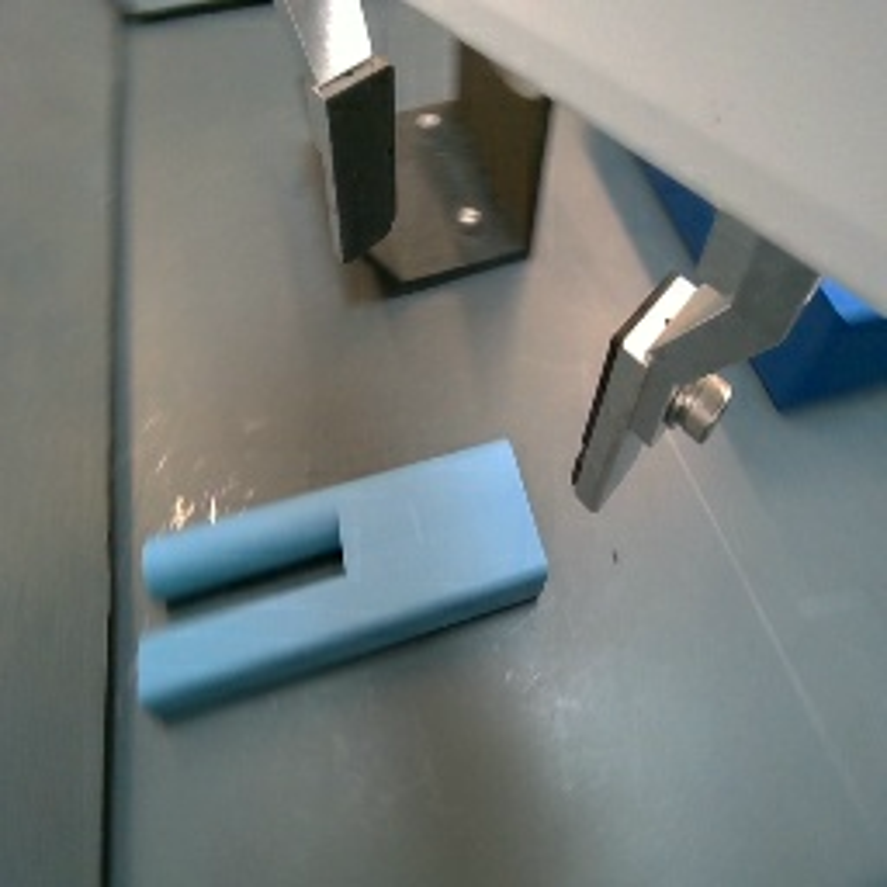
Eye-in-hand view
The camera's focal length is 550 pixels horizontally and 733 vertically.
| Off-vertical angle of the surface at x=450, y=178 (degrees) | 89 |
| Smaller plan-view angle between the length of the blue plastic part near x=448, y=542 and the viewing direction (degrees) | 72 |
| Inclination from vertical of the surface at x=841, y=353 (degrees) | 0 |
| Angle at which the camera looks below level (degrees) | 55 |
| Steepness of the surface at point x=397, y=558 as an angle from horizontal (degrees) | 1 |
